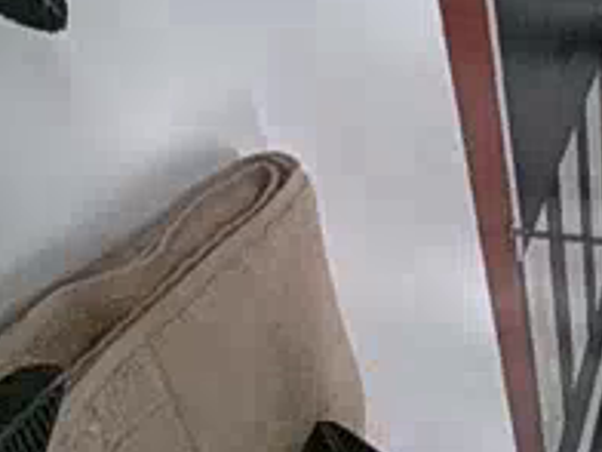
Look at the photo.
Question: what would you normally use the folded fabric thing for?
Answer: probably wiping or drying things

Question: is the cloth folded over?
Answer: yes, it's folded

Question: Which one's nearer, the spot at column 597, row 112 or the spot at column 281, row 182? Format: JSON
Answer: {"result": "spot at column 281, row 182"}

Question: What is the depth value of the spot at column 569, row 318 in centimeters? Format: JSON
Answer: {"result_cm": 504}

Question: Say the depth of the towel at column 216, row 398. Give it in centimeters. Format: JSON
Answer: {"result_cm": 29}

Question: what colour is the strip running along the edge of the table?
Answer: it's a reddish brown.

